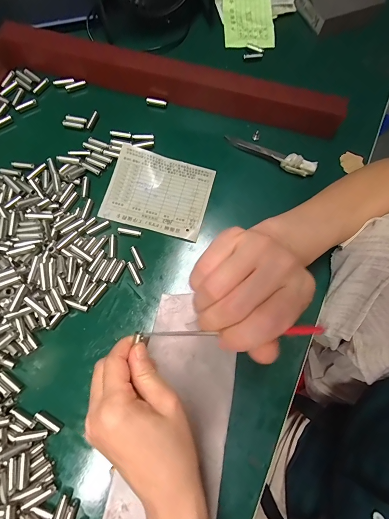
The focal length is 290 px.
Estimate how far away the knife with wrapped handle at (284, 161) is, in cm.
32.6
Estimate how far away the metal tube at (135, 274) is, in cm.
28.8
